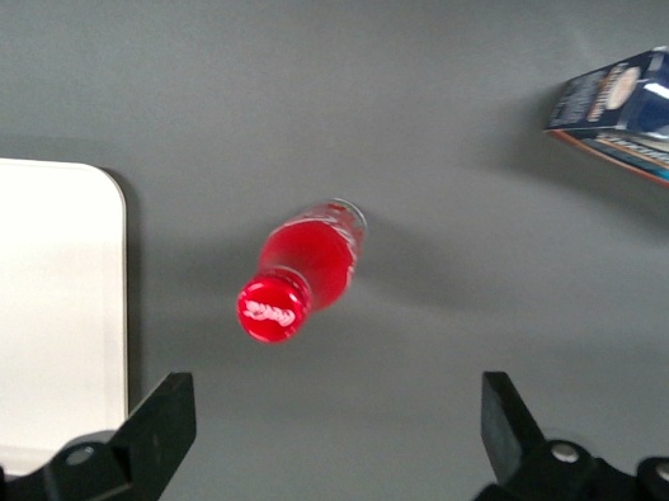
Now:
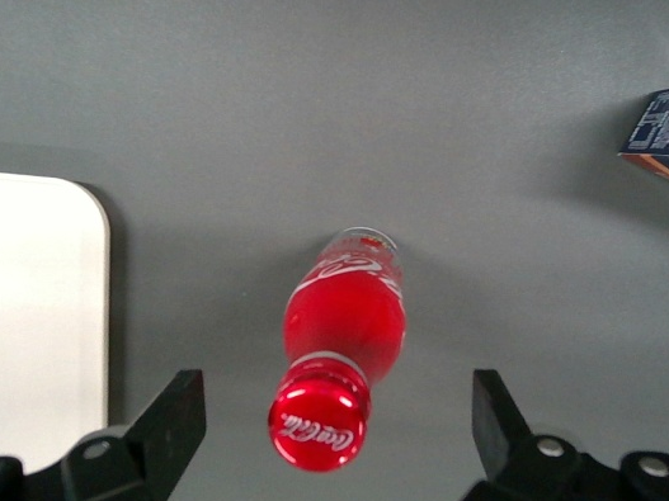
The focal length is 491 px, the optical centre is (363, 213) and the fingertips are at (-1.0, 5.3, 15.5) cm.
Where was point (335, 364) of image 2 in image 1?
[287, 273]
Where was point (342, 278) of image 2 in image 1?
[302, 224]
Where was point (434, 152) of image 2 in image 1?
[391, 134]
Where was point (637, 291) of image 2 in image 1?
[567, 246]
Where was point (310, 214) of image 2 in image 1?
[290, 189]
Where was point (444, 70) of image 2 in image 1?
[397, 65]
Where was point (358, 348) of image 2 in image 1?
[309, 269]
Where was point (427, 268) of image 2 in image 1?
[388, 231]
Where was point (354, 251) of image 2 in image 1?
[317, 210]
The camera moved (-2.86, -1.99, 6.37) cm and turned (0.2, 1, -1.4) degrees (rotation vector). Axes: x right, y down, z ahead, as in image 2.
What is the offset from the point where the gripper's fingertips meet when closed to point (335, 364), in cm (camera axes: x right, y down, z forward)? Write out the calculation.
Same point in image 1: (287, 273)
Lens distortion: small
Corrected for the turn = (287, 273) rotated by (-0.2, -1, 1.4) degrees = (277, 273)
Parallax in y = 273 - 364 = -91 px
Pixels from centre = 273 - 213 = 60 px
Depth = (focal length * move down - pixels from centre * move ahead) / parallax = (491 * (-1.99) - 60 * 6.37) / (-91) = (-977.09 - 382.2) / (-91) = -1359.29 / (-91) = 14.9 cm
Right of the camera = (x - centre x) * depth / focal length = (335 - 363) * 14.9 / 491 = -0.8 cm
Down from the camera = (y - centre y) * depth / focal length = (364 - 213) * 14.9 / 491 = 4.6 cm
Offset = (right, down, depth) - fingertips = (-0.8, 4.6, 14.9) - (-1.0, 5.3, 15.5) = (0.2, -0.7, -0.6) cm
Between the fingers? yes
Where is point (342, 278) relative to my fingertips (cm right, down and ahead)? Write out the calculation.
Same point in image 1: (302, 224)
Lens distortion: small
Corrected for the turn = (302, 224) rotated by (-0.2, -1, 1.4) degrees = (293, 224)
Parallax in y = 224 - 278 = -54 px
Pixels from centre = 224 - 213 = 11 px
Depth = (focal length * move down - pixels from centre * move ahead) / parallax = (491 * (-1.99) - 11 * 6.37) / (-54) = (-977.09 - 70.07) / (-54) = -1047.16 / (-54) = 19.4 cm
Right of the camera = (x - centre x) * depth / focal length = (342 - 363) * 19.4 / 491 = -0.8 cm
Down from the camera = (y - centre y) * depth / focal length = (278 - 213) * 19.4 / 491 = 2.6 cm
Offset = (right, down, depth) - fingertips = (-0.8, 2.6, 19.4) - (-1.0, 5.3, 15.5) = (0.2, -2.7, 3.9) cm
Between the fingers? no
